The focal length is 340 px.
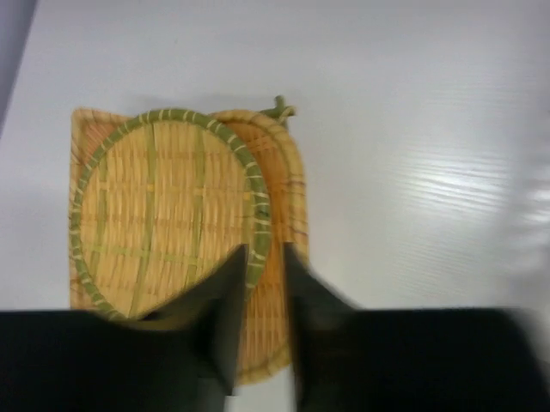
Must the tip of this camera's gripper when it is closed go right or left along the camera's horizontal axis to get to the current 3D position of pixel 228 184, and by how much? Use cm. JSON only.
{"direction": "left", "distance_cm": 2.9}

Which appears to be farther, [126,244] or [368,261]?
[368,261]

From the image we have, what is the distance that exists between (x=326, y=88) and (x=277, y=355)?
0.242 m

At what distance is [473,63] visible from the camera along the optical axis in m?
0.291

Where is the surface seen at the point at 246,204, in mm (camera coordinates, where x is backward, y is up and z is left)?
(-237, 3, 21)

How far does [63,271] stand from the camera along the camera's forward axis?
394 millimetres

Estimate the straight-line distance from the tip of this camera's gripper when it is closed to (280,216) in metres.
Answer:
0.080

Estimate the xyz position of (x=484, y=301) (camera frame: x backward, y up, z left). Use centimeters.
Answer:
(-26.6, -7.4, -16.4)

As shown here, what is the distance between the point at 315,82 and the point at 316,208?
0.124 meters

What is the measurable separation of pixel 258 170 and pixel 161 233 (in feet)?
0.321

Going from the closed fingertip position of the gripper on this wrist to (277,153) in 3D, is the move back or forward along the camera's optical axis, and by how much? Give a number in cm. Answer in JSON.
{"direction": "forward", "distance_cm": 8.2}

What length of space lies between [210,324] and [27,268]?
0.438 metres

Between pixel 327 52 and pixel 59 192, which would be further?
pixel 59 192

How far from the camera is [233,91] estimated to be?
358 mm

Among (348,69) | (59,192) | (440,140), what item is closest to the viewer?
(440,140)

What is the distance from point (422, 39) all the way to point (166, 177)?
0.258m

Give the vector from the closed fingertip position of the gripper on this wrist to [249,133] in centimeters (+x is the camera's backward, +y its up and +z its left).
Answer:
(-9.2, 7.2, 1.4)

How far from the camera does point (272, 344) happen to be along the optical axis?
0.222m

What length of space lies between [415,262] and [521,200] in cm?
9.5

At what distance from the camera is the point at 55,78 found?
0.438m

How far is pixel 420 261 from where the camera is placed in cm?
28.3

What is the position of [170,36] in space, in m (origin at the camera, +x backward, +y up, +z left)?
(-0.393, 0.201, 0.124)

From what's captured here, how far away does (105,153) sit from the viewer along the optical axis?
0.279 m

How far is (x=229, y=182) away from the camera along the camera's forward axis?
0.797 ft

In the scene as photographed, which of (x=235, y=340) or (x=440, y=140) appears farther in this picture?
(x=440, y=140)

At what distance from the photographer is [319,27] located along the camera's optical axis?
1.112ft

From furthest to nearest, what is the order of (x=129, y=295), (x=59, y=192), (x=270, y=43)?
(x=59, y=192) → (x=270, y=43) → (x=129, y=295)
